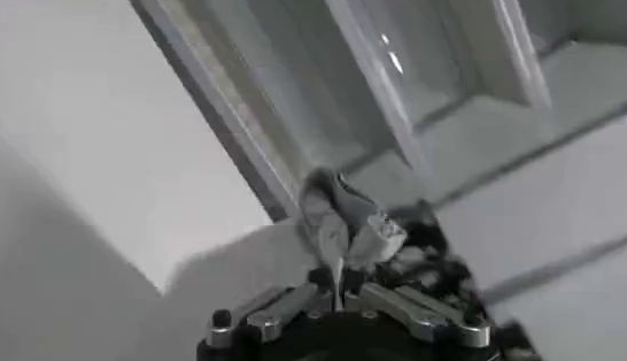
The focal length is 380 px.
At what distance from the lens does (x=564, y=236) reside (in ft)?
6.01

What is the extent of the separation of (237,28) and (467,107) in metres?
0.82

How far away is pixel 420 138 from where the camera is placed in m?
1.30

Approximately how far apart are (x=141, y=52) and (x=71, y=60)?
15.6 centimetres

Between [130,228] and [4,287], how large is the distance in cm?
12.5

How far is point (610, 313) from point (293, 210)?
1993 millimetres

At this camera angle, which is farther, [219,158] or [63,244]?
[219,158]

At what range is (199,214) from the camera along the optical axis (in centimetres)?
47.2

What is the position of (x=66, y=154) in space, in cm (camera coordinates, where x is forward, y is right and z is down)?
(32.4, -21.3, -2.2)

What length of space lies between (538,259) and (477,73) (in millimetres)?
1111

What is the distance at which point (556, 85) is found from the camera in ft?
3.66

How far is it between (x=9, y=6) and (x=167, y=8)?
1.916ft

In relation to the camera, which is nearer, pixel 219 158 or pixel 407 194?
pixel 219 158

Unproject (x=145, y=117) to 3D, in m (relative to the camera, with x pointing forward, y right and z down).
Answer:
(0.465, -0.207, -0.077)

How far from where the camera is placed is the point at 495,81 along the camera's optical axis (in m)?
1.19

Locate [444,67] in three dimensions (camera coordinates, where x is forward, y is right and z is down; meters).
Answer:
(1.325, 0.459, -0.395)

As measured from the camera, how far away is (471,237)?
1.83m

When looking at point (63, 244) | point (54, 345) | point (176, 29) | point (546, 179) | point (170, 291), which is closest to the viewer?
point (54, 345)

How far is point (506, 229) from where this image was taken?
181.5 centimetres

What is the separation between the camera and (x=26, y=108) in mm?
309

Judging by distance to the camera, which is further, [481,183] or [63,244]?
[481,183]

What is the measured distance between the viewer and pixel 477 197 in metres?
1.74

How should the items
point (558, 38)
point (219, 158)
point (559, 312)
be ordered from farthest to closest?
point (559, 312) → point (558, 38) → point (219, 158)
